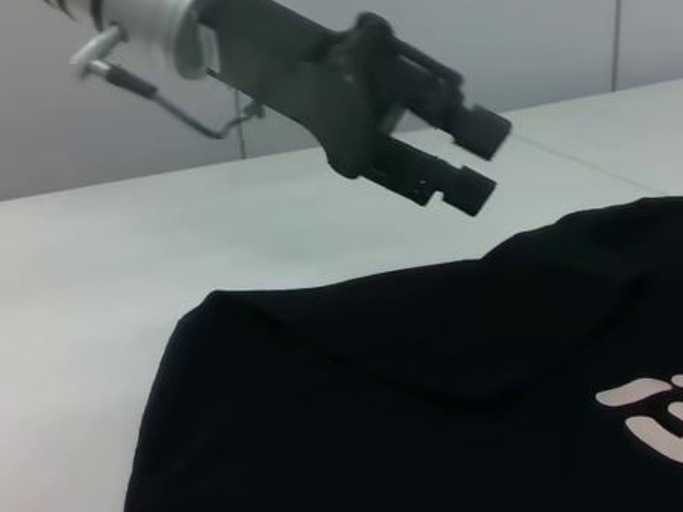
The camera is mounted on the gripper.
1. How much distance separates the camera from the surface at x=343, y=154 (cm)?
40.0 centimetres.
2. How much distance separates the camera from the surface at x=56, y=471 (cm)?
40.5 centimetres.
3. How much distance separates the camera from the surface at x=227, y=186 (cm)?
74.3 centimetres.
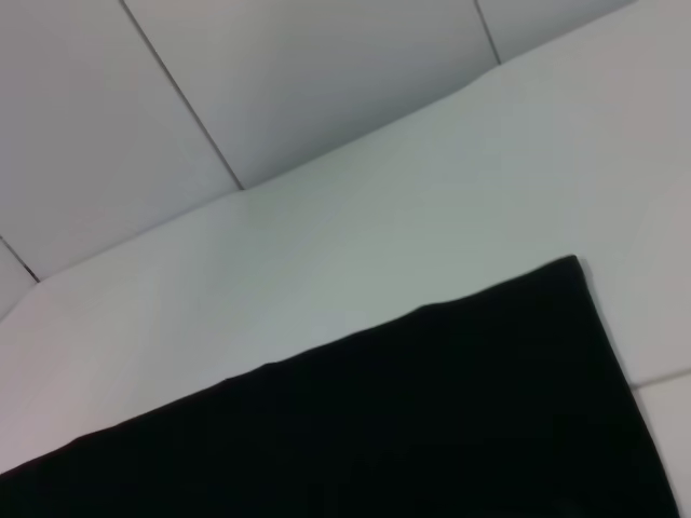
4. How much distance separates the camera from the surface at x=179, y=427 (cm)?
48.4 centimetres.
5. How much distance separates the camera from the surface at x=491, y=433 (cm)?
32.6 centimetres.
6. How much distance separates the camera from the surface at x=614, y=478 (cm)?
27.5 centimetres.
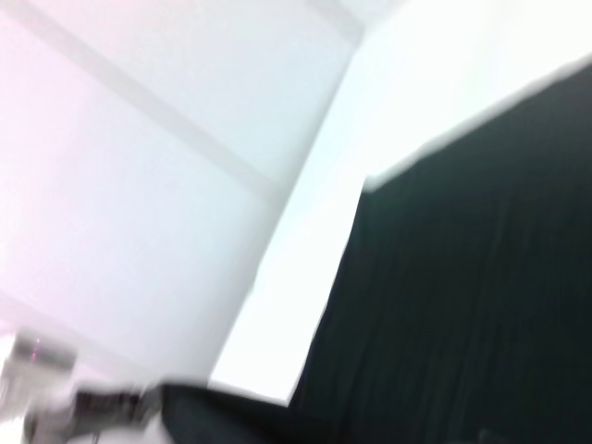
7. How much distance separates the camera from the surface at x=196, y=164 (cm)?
103.0 centimetres.
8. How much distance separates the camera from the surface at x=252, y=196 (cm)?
107.6 centimetres.
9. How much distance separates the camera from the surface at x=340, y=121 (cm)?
102.9 centimetres.
